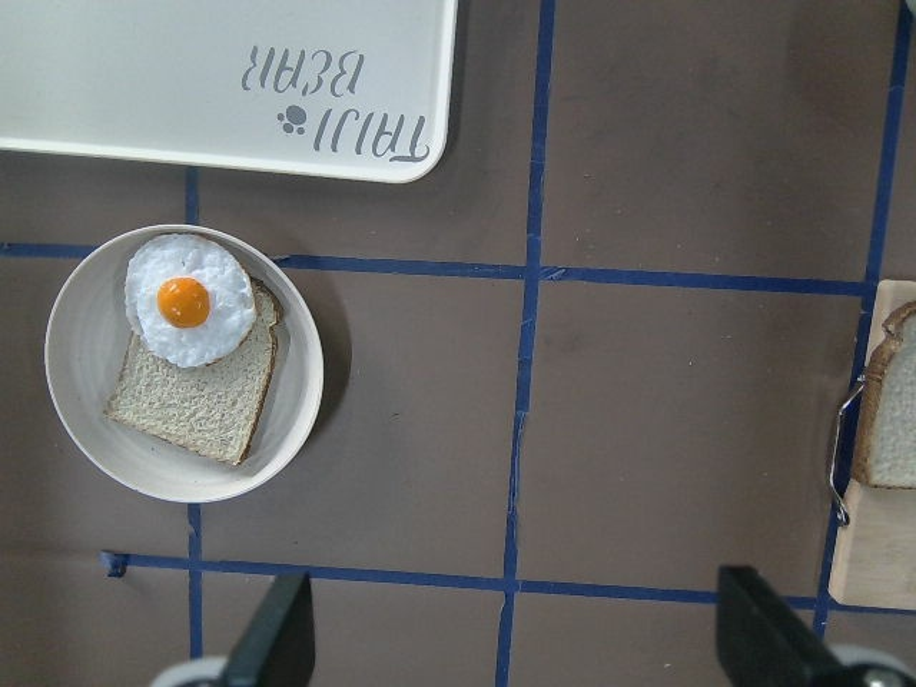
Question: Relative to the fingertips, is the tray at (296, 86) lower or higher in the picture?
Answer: Higher.

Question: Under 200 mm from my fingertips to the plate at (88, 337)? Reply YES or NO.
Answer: NO.

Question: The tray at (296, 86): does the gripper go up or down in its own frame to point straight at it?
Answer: Up.

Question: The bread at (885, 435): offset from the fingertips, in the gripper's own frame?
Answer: Right: 278 mm, down: 38 mm, forward: 293 mm.

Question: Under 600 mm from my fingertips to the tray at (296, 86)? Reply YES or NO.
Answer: YES.

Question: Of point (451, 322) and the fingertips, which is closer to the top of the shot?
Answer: Point (451, 322).

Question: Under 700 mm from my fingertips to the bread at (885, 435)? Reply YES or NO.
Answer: YES.

